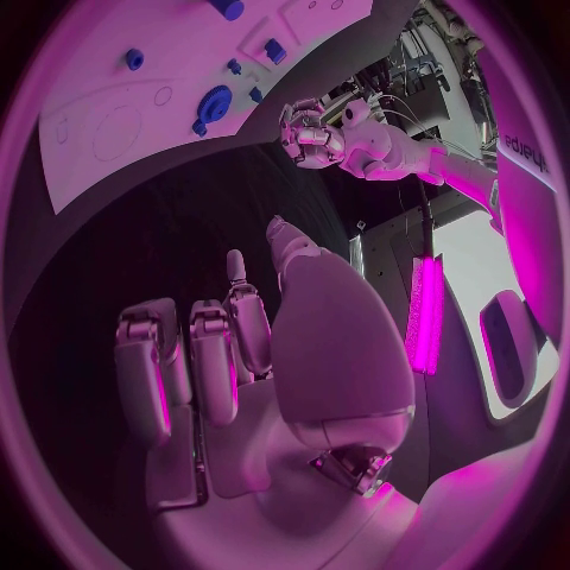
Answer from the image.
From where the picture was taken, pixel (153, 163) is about 198 mm away.
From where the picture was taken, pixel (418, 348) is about 435 mm away.
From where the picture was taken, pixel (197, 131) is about 201 mm away.
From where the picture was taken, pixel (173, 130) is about 168 mm away.
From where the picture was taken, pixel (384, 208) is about 2434 mm away.
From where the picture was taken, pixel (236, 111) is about 252 mm away.
